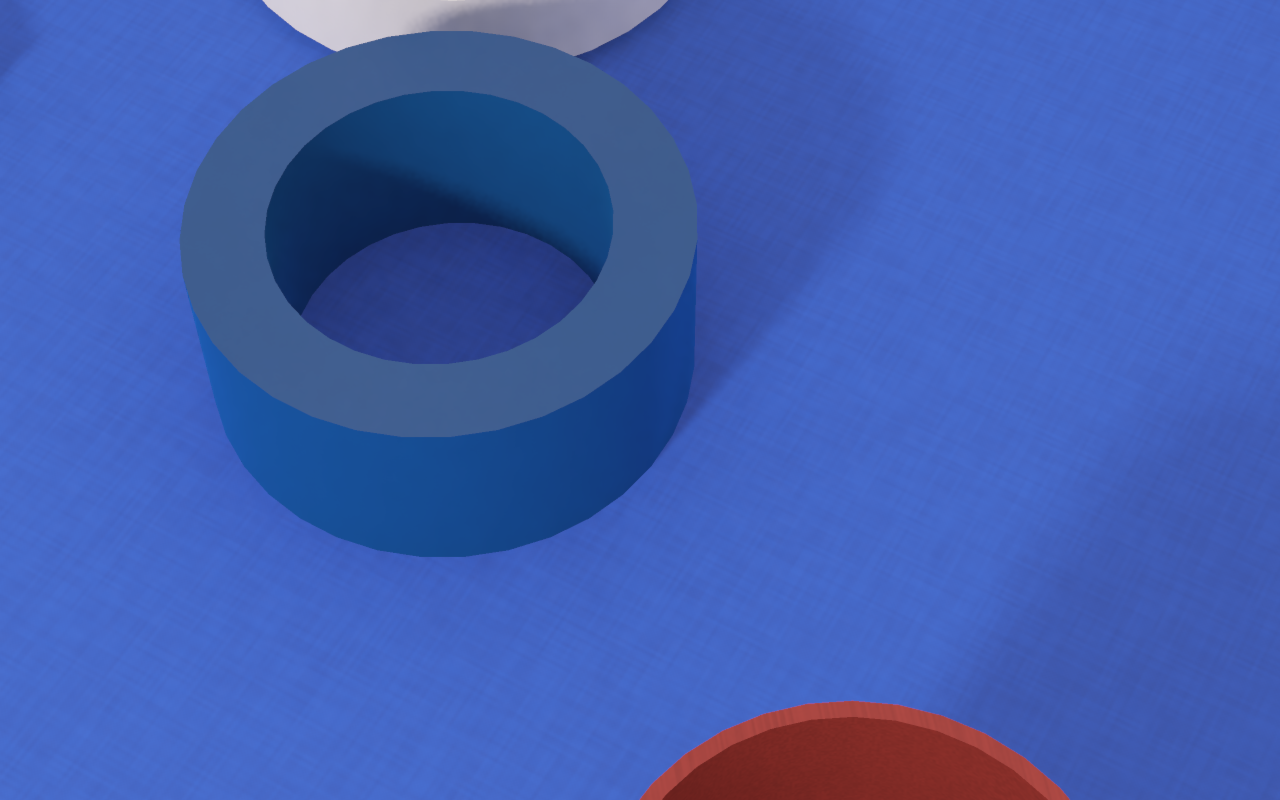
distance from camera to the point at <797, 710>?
Estimated at 41.0cm.
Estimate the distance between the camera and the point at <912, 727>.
That's 40.8cm.
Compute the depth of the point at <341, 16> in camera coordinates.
Roughly 61.1cm from the viewpoint.
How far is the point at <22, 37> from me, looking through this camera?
Estimated at 63.2cm.
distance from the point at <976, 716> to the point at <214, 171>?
Around 20.4cm.
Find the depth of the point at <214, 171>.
Estimated at 54.4cm.
